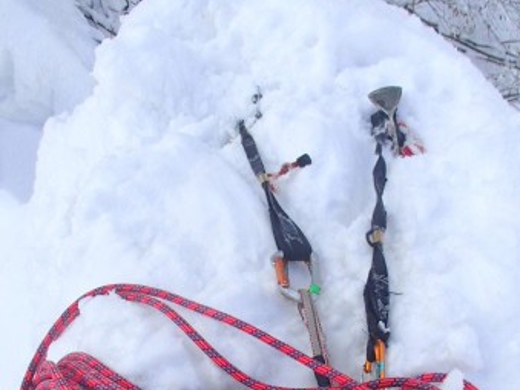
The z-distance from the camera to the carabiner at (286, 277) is one hundred eighteen centimetres.
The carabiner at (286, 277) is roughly six centimetres across.
